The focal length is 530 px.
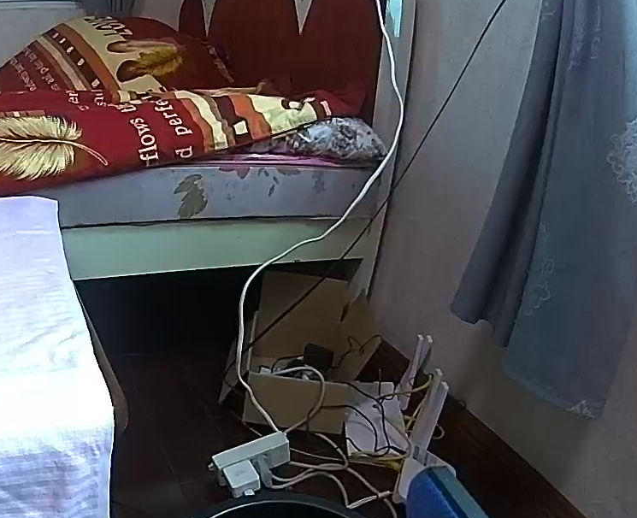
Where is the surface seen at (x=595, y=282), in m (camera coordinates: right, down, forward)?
(0.360, 0.019, 0.609)

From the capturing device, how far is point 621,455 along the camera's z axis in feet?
2.36

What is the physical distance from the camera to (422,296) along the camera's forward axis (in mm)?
1121

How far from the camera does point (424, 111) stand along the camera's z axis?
108.2cm

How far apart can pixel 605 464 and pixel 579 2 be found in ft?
2.27

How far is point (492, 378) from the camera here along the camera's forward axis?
969mm

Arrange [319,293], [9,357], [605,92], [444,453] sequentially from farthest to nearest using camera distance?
1. [319,293]
2. [444,453]
3. [605,92]
4. [9,357]

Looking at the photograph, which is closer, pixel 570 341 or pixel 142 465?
pixel 570 341

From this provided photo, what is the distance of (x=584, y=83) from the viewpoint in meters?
0.62

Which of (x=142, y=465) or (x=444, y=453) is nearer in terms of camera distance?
(x=142, y=465)

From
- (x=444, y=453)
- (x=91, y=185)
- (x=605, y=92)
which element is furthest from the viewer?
(x=444, y=453)

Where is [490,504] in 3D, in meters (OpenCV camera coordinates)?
(0.339, 0.428, 0.858)

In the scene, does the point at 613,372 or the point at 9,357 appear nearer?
the point at 9,357

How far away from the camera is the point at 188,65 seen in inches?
60.72

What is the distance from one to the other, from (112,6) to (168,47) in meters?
0.67

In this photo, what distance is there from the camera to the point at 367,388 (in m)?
1.10

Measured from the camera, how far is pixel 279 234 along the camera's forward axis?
41.16 inches

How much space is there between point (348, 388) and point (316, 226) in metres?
0.34

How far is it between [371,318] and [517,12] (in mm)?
664

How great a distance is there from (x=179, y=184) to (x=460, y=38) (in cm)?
62.8

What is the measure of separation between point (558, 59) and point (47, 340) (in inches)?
28.00

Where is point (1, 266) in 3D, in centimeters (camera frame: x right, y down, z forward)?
(-30.4, 0.2, 44.3)

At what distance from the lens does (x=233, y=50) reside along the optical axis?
162.2cm
